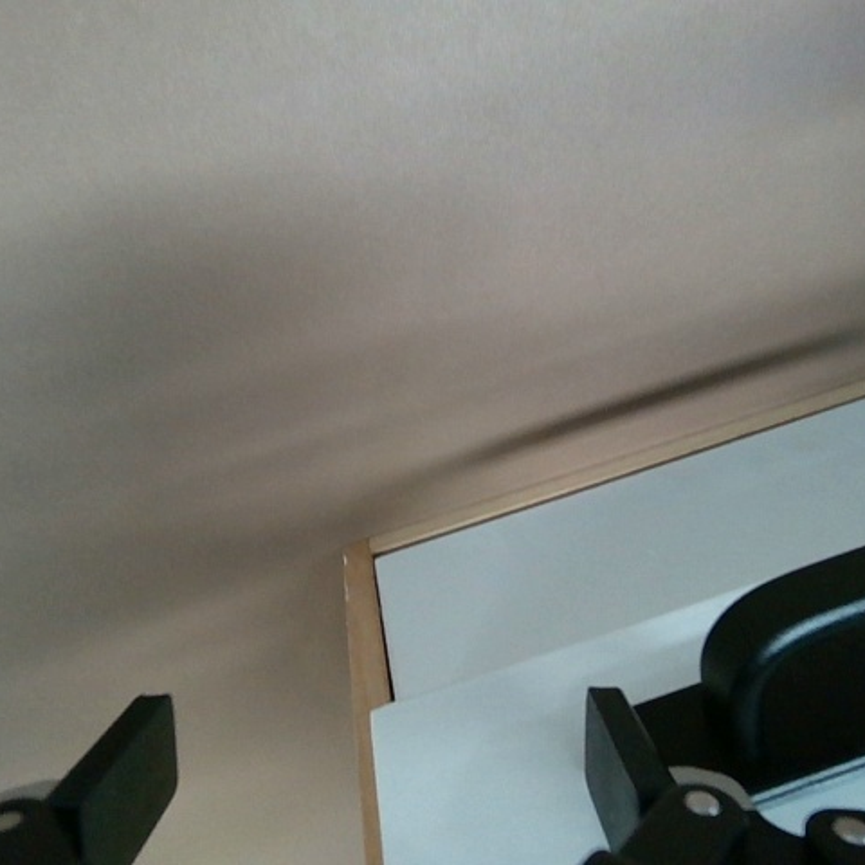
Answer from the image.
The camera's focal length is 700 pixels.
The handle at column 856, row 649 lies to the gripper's right.
